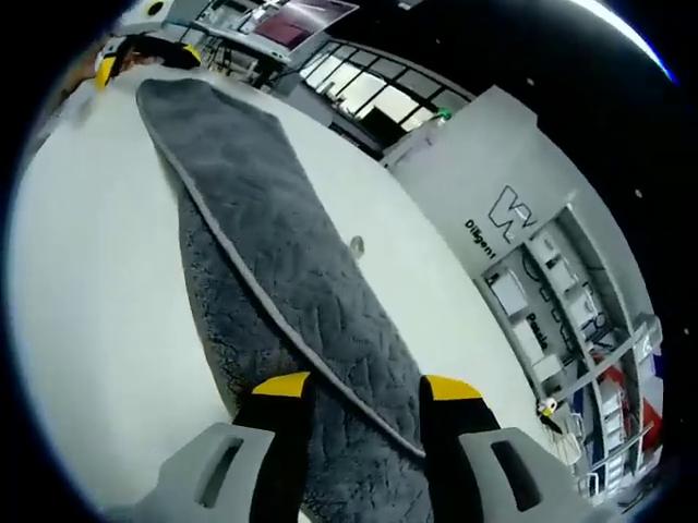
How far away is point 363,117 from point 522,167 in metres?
2.97

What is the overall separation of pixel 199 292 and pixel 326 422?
0.10 m

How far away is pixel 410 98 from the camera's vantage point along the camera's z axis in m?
3.21

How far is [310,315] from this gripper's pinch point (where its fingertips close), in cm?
5.9

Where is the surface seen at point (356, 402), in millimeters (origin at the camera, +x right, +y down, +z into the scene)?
(-4, 84, 131)

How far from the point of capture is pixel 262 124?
0.30 m

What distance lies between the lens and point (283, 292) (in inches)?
5.79

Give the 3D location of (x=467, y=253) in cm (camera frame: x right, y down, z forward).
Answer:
(119.3, -21.0, 245.8)

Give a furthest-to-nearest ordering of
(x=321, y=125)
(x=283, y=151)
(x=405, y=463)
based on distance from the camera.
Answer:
(x=321, y=125) → (x=283, y=151) → (x=405, y=463)

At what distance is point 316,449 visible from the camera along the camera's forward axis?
9.1cm

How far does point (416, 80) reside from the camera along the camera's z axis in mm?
3096

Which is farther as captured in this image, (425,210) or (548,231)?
(425,210)

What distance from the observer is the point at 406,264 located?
1.247 feet

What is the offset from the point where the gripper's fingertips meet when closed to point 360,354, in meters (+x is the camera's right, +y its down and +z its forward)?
(-0.013, 0.006, 0.036)

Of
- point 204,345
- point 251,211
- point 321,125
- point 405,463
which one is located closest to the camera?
point 204,345

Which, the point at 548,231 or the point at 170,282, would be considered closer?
the point at 170,282

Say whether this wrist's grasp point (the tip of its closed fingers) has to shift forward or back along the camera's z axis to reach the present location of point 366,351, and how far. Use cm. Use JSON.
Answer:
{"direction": "forward", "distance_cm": 4.4}

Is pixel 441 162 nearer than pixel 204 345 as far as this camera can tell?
No

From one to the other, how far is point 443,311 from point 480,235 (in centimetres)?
236.9

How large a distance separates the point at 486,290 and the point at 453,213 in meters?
1.04

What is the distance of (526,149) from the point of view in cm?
194.2

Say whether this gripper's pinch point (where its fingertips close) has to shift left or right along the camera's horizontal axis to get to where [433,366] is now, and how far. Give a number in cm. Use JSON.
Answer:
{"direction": "right", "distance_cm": 7.0}

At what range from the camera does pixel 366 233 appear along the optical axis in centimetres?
33.7

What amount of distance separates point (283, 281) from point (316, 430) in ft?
0.33

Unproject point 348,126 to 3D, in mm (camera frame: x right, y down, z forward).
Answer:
(-152, -1518, 2080)

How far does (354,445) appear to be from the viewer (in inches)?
4.23

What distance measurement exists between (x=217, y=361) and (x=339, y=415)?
0.07m
